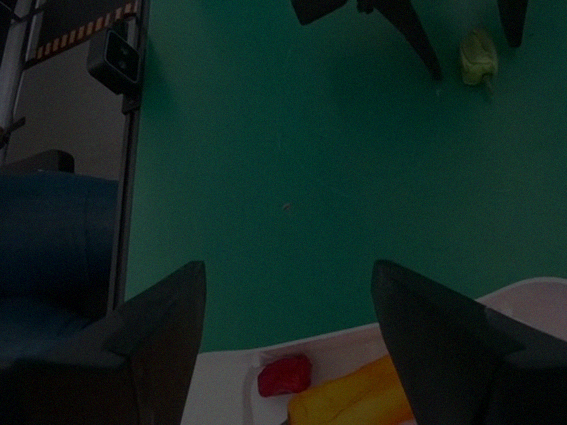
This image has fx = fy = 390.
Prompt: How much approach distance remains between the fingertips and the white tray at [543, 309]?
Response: ~3.6 centimeters

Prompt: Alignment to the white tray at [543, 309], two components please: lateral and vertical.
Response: Right 10.6 centimeters, down 3.7 centimeters

